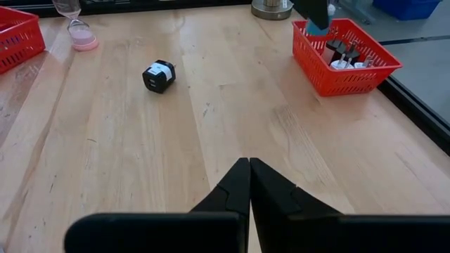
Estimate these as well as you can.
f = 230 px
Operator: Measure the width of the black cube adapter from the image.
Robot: Looks like 5.0 cm.
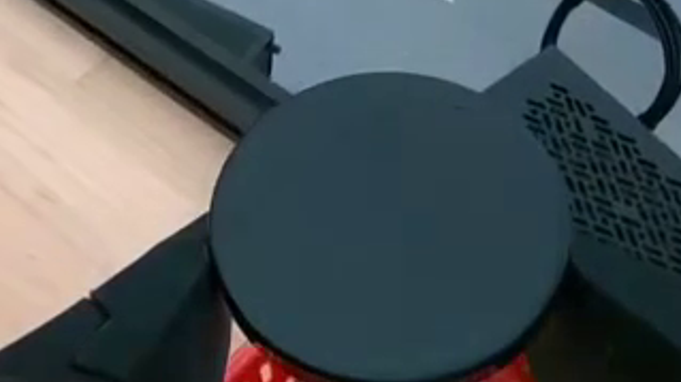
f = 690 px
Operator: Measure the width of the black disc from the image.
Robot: Looks like 4.2 cm.
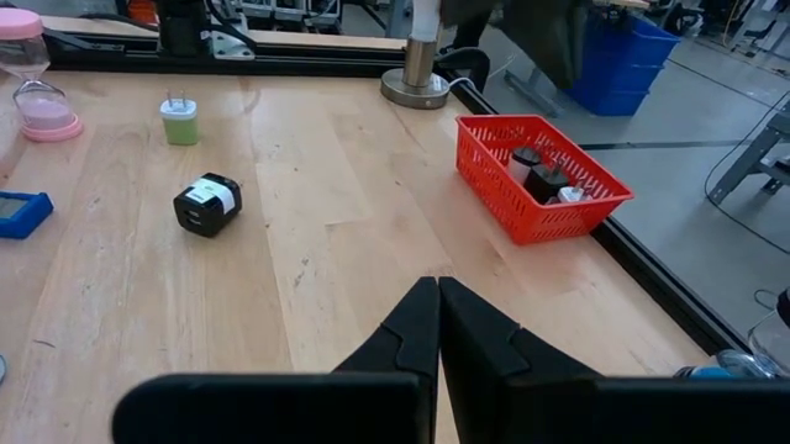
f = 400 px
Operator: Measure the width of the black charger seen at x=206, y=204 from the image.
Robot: Looks like 5.1 cm.
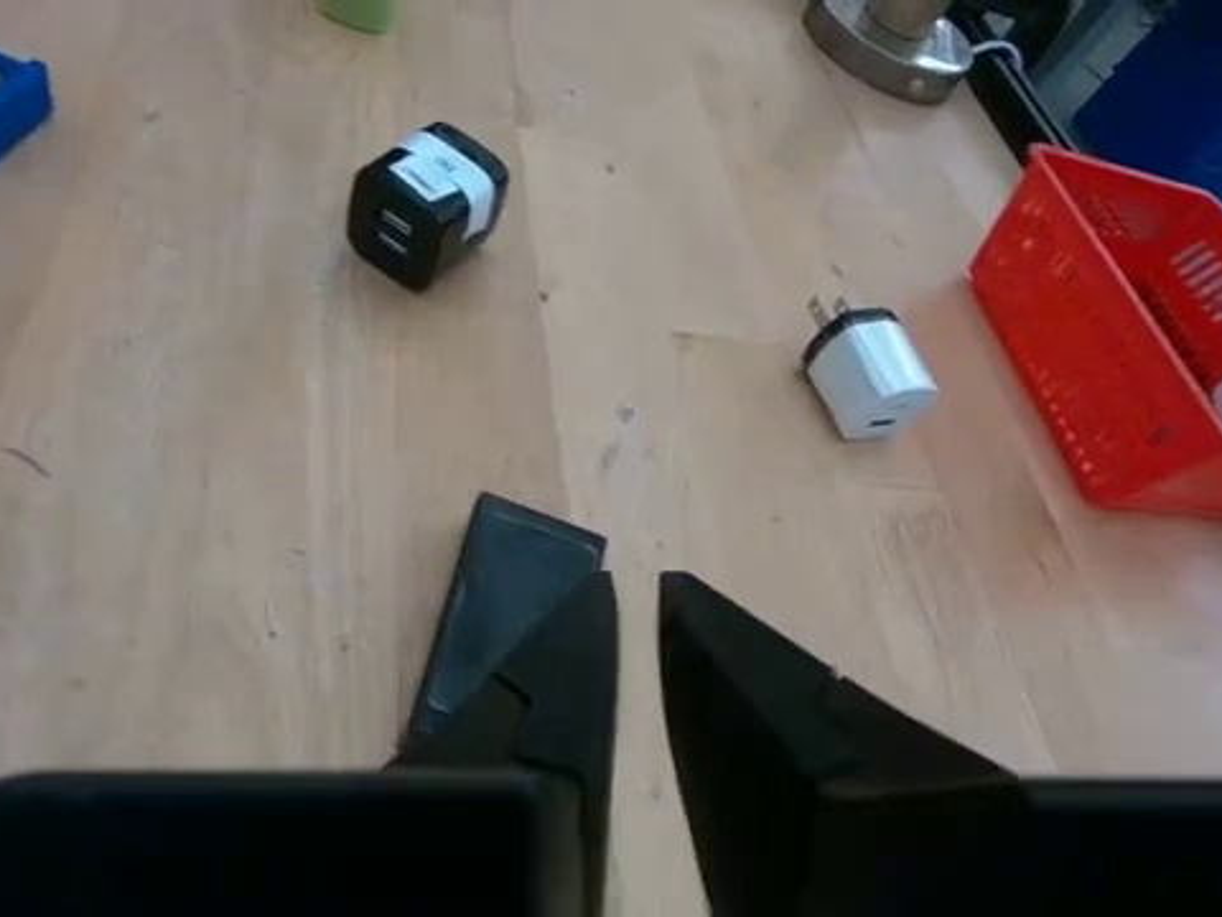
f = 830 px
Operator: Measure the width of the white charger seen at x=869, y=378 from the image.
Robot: Looks like 3.3 cm.
